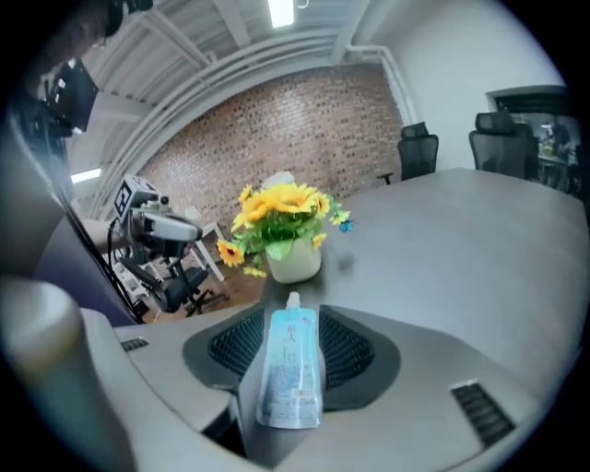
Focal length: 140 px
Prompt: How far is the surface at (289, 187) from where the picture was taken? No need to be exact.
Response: In camera coordinates, the surface at (289, 187) has a depth of 0.2 metres.

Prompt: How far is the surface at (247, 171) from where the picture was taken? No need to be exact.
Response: In camera coordinates, the surface at (247, 171) has a depth of 1.8 metres.

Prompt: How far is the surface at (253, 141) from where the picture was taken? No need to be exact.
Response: In camera coordinates, the surface at (253, 141) has a depth of 1.6 metres.

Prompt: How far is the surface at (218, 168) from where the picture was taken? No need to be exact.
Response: In camera coordinates, the surface at (218, 168) has a depth of 1.7 metres.

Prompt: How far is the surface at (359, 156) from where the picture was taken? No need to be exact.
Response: In camera coordinates, the surface at (359, 156) has a depth of 1.7 metres.

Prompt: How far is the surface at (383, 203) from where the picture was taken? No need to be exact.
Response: In camera coordinates, the surface at (383, 203) has a depth of 0.4 metres.

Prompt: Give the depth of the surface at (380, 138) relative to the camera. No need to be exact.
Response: The distance between the lens and the surface at (380, 138) is 1.6 metres.

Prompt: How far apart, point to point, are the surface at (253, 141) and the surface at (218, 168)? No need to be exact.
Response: The distance of the surface at (253, 141) from the surface at (218, 168) is about 0.6 metres.

